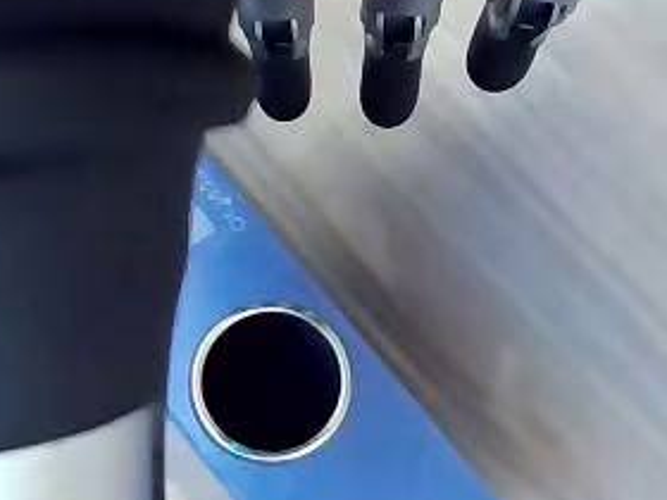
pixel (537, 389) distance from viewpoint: 22.2 centimetres
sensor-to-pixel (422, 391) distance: 25.5 centimetres
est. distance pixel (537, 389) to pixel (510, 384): 0.9 centimetres
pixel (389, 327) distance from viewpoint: 24.9 centimetres
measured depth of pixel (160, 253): 6.1 centimetres
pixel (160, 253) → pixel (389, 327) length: 19.3 centimetres
